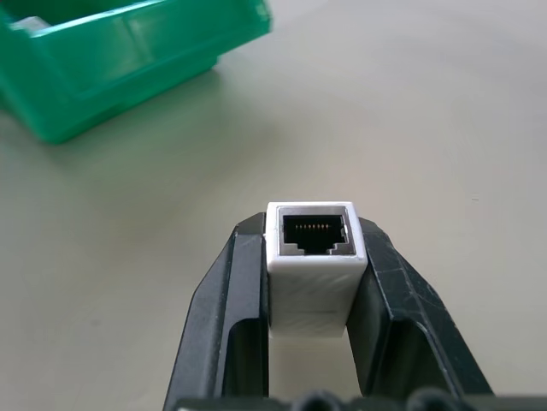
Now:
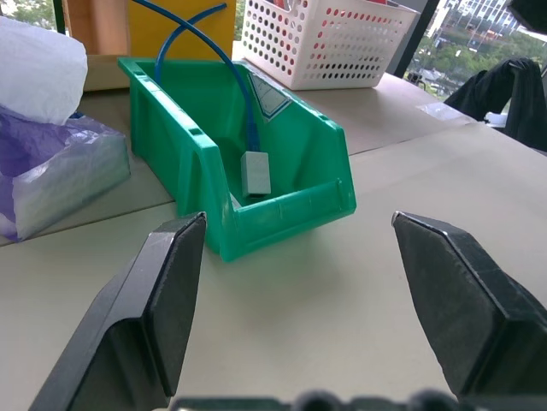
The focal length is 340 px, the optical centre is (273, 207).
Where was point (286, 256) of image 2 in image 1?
[180, 121]
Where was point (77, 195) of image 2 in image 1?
out of view
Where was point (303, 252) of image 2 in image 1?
[207, 110]
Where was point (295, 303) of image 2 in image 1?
[206, 183]
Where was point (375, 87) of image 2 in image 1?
out of view
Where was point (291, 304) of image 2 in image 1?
[199, 186]
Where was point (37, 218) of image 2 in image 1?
out of view
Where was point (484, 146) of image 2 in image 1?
out of view
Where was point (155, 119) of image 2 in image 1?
out of view
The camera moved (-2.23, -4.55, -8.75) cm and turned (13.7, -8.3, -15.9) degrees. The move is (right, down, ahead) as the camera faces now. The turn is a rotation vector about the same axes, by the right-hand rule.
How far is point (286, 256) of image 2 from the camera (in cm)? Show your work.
In image 1: (180, 121)
Lens distortion: small
With the camera's turn undone = (180, 121) rotated by (-13.7, 8.3, 15.9) degrees = (248, 190)
Parallax in y = 190 - 256 = -66 px
Pixels from centre = 190 - 207 = -17 px
Depth = (focal length * move down - pixels from centre * move ahead) / parallax = (340 * (-4.55) - (-17) * (-8.75)) / (-66) = (-1547 - 148.75) / (-66) = -1695.75 / (-66) = 25.7 cm
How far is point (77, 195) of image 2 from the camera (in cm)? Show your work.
In image 1: out of view, so can't triangulate
Depth by eye ~ 22.9 cm
